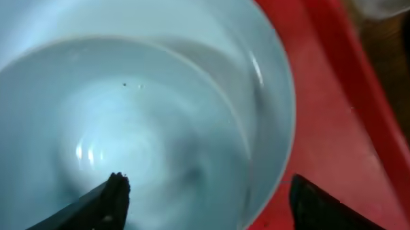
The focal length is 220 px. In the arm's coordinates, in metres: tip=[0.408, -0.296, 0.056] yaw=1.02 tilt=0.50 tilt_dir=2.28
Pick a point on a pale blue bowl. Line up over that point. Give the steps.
Pale blue bowl: at (142, 115)
Going straight down, the gripper lands at: (195, 161)
Error right in the picture ≈ -0.035 m
Error up in the picture ≈ 0.030 m
Picture right, in the arm's axes = (cos(yaw), sin(yaw)) = (cos(1.02), sin(1.02)) = (0.523, 0.852)
Picture up, in the arm's axes = (-sin(yaw), cos(yaw)) = (-0.852, 0.523)
Move = error right × picture right + error up × picture up = -0.035 × (0.523, 0.852) + 0.030 × (-0.852, 0.523) = (-0.044, -0.014) m
New position = tip + move = (0.408, -0.296) + (-0.044, -0.014) = (0.364, -0.310) m
Length of the move = √((-0.044)² + (-0.014)²) = 0.046 m
Lined up already (within 0.02 m)? 0.046 ≥ 0.02, so no
